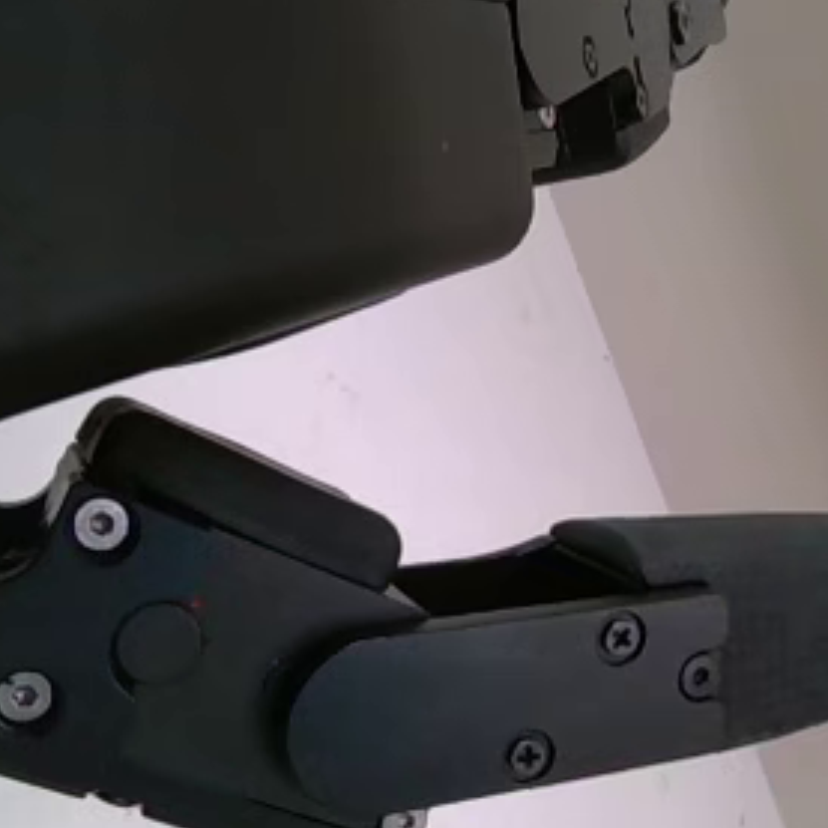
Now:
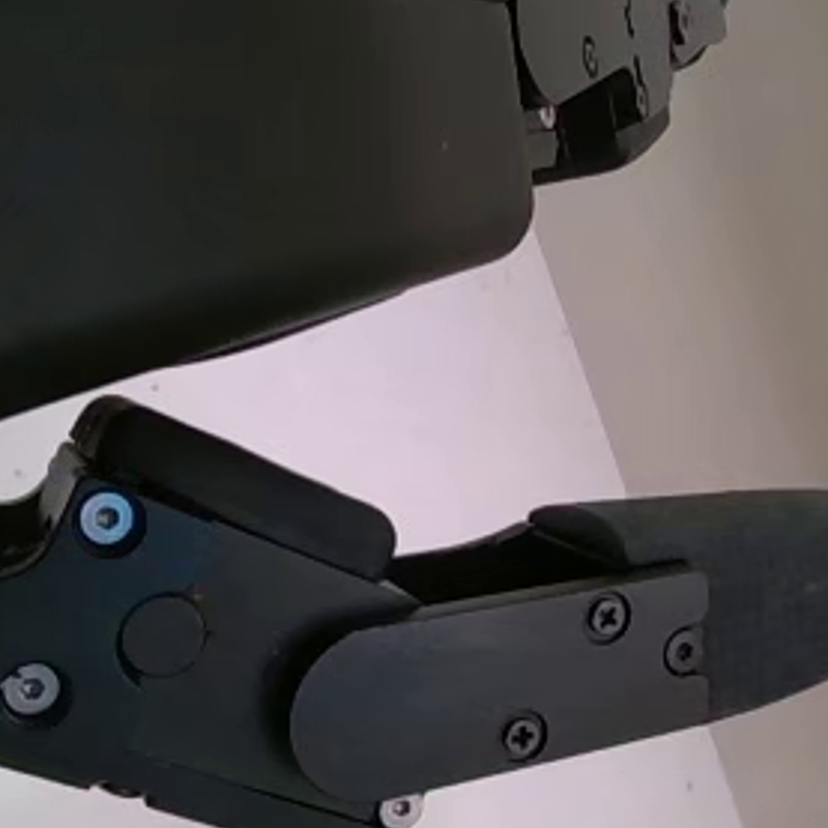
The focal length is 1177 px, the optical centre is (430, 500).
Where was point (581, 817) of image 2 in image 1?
out of view
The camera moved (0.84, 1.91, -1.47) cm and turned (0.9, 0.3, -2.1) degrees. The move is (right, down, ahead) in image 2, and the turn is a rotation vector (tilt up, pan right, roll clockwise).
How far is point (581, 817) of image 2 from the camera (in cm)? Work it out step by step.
Same point in image 1: out of view, so can't triangulate
Depth by eye ≈ 38.4 cm
